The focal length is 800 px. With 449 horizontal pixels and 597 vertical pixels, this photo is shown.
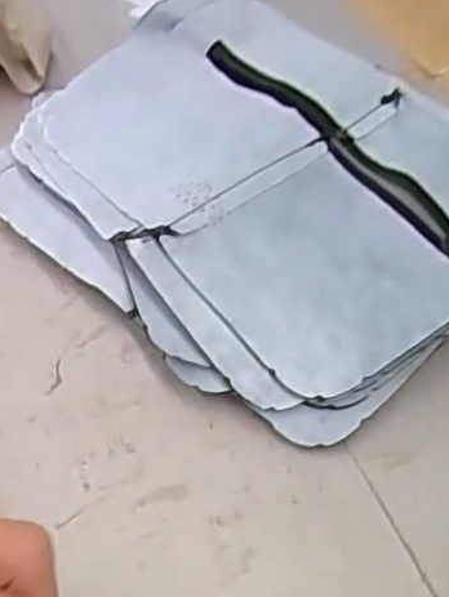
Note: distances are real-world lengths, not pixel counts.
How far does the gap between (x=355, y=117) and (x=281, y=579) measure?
0.663ft

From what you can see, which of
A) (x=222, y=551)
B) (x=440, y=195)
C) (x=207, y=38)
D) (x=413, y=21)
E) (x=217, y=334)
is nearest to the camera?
(x=222, y=551)

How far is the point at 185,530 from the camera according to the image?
0.266 meters

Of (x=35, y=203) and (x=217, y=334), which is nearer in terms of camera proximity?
(x=217, y=334)

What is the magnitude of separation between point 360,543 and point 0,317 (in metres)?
0.168

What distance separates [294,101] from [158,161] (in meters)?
0.069

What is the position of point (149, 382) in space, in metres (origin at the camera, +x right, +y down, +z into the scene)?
(-0.030, 0.033, 0.309)

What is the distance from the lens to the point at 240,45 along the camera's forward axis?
1.288 feet

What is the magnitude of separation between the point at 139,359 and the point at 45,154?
0.354 feet

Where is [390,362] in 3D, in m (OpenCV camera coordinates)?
(0.062, 0.025, 0.304)

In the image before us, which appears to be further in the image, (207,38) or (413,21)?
(413,21)

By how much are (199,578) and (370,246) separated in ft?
0.490

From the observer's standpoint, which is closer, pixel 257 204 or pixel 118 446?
pixel 118 446

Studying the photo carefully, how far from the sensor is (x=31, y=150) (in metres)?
0.362

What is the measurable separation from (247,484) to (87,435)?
0.062 meters

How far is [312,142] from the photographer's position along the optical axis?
1.157 ft

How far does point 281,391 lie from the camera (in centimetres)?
29.6

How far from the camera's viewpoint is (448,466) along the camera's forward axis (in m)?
0.300

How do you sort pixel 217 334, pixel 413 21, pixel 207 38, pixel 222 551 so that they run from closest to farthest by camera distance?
pixel 222 551
pixel 217 334
pixel 207 38
pixel 413 21

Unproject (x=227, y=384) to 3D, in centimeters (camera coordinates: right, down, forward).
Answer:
(0.1, 3.3, 29.8)

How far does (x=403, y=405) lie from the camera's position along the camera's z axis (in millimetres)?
311

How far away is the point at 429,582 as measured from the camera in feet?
0.868

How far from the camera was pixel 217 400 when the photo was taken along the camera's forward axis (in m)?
0.302
